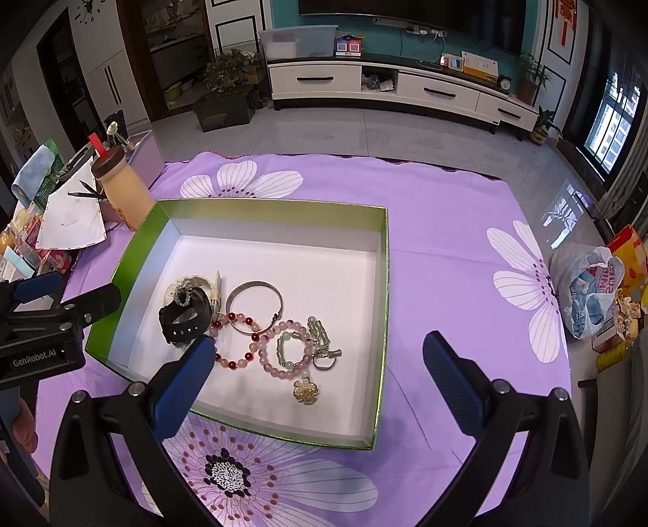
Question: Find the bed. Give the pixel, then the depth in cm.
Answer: Can't see any bed

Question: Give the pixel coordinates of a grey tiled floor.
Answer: <364, 129>

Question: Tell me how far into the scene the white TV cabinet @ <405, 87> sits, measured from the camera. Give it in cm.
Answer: 127 cm

